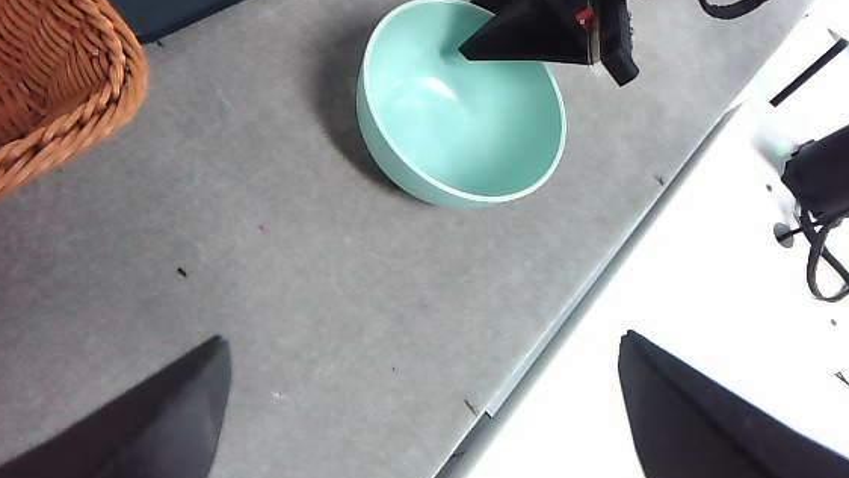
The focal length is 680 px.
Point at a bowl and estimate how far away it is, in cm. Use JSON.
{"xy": [464, 132], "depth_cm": 41.2}
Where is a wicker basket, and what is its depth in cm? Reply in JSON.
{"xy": [38, 64], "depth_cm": 30.3}
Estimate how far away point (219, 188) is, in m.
0.342
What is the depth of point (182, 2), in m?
0.365
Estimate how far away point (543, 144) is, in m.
0.379
